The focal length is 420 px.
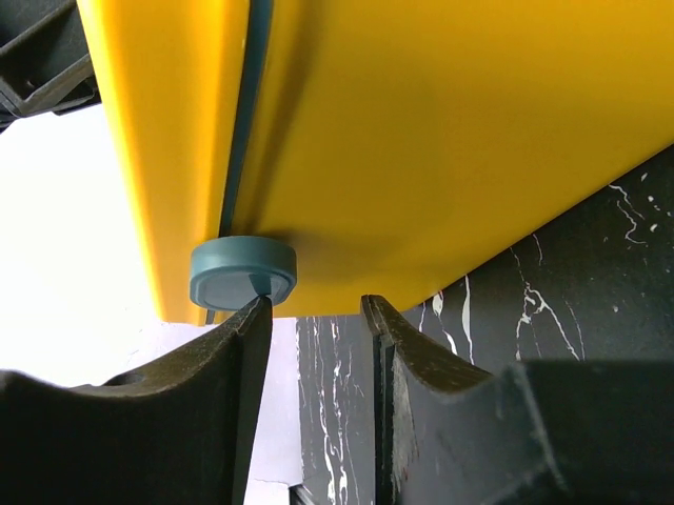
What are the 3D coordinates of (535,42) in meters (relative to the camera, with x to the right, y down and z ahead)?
(0.039, -0.042, 0.080)

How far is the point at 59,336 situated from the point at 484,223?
54.8 cm

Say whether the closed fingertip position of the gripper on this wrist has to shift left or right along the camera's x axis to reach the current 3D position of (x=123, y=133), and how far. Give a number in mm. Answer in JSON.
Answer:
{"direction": "left", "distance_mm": 36}

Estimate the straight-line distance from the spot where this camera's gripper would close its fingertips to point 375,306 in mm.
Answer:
29

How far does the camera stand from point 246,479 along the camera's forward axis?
0.11 m

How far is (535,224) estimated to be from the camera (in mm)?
157

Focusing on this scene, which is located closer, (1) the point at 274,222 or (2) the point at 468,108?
(2) the point at 468,108

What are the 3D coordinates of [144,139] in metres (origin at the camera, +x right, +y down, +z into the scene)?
(-0.040, -0.024, 0.086)

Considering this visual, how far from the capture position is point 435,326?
243 mm

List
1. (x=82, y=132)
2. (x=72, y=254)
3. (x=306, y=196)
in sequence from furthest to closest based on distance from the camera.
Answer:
(x=82, y=132), (x=72, y=254), (x=306, y=196)

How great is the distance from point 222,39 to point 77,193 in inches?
23.29

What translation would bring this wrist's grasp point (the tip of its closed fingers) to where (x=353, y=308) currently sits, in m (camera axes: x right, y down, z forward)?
(0.017, 0.012, 0.081)

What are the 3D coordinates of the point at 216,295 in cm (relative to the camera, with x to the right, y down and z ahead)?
(-4.2, 1.3, 14.2)

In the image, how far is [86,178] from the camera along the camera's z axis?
0.56 m

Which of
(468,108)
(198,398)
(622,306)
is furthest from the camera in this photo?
(622,306)

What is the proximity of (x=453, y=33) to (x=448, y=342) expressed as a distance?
0.18 m

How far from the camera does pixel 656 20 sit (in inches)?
3.20

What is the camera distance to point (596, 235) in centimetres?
14.7

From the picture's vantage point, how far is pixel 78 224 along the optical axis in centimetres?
54.4

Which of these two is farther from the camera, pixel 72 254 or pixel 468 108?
pixel 72 254

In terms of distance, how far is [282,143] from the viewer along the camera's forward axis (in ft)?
0.31

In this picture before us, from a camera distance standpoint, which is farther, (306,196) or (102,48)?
(306,196)

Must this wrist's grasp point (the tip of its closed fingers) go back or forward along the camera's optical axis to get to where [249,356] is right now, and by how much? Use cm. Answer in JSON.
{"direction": "back", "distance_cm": 4.1}

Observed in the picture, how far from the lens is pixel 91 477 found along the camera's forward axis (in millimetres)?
43

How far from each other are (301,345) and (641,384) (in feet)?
1.70

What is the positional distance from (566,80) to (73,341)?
0.58 m

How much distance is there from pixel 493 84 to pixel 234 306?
0.373 ft
